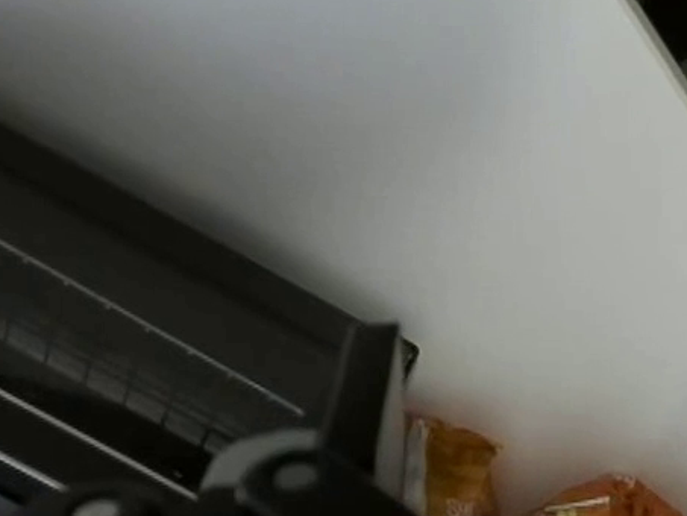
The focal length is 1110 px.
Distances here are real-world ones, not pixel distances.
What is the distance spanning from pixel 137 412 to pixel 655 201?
27.1 cm

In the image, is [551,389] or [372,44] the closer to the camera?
[372,44]

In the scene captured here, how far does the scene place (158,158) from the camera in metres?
0.640

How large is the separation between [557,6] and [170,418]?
267mm

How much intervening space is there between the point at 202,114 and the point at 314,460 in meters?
0.508

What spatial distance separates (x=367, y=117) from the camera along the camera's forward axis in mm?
575

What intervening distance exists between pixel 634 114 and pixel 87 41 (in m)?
0.296

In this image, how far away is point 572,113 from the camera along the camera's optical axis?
1.734 feet

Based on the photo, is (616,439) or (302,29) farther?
(616,439)

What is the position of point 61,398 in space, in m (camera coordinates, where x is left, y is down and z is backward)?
(0.129, 0.065, -0.543)

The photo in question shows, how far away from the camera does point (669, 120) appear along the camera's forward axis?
51.2cm

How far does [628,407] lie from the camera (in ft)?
1.991

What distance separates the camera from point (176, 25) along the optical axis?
59.0cm

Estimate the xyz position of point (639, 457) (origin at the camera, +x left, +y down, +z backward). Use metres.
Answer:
(-0.169, 0.115, -0.623)

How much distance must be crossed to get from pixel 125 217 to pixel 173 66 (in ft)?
0.286

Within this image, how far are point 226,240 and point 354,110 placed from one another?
126mm

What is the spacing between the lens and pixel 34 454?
480mm

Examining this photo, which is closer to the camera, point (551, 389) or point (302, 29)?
point (302, 29)

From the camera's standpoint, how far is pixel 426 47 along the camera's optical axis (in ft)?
1.773

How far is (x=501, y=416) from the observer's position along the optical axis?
643mm

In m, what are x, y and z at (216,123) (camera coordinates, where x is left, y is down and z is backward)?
(0.067, -0.073, -0.613)
